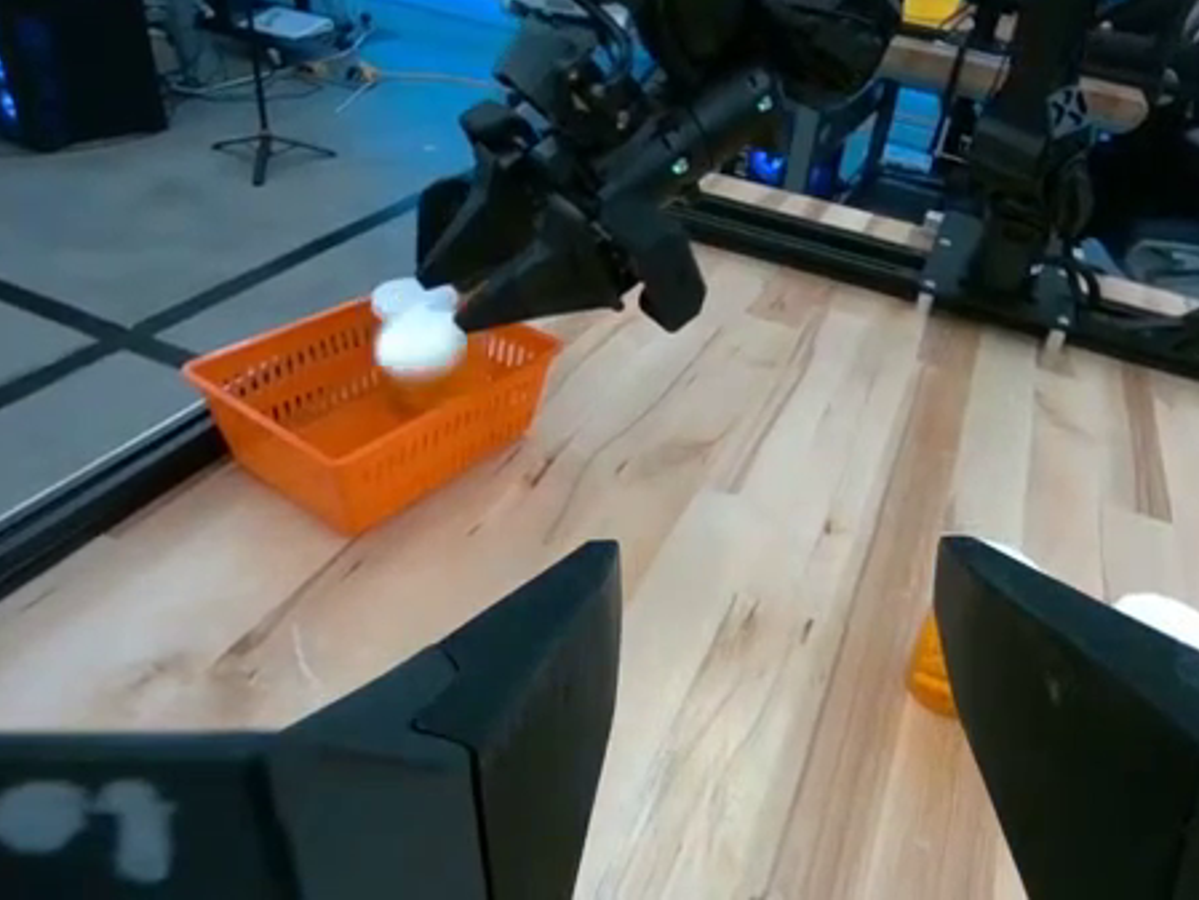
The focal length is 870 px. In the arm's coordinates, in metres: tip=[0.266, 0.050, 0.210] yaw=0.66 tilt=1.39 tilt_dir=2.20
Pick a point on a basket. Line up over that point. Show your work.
Basket: at (367, 458)
Spot straight below the gripper: below the image
Gap right in the image ≈ -0.136 m
Gap up in the image ≈ 0.233 m
Image right, in the arm's axes = (cos(yaw), sin(yaw)) = (cos(0.66), sin(0.66)) = (0.790, 0.613)
Image up, in the arm's axes = (-sin(yaw), cos(yaw)) = (-0.613, 0.790)
Move = gap right × image right + gap up × image up = -0.136 × (0.790, 0.613) + 0.233 × (-0.613, 0.790) = (-0.250, 0.101) m
Target = tip + move = (0.266, 0.050) + (-0.250, 0.101) = (0.016, 0.151) m
Length of the move = √((-0.250)² + 0.101²) = 0.270 m
Already lined up (within 0.02 m)? 0.270 ≥ 0.02, so no
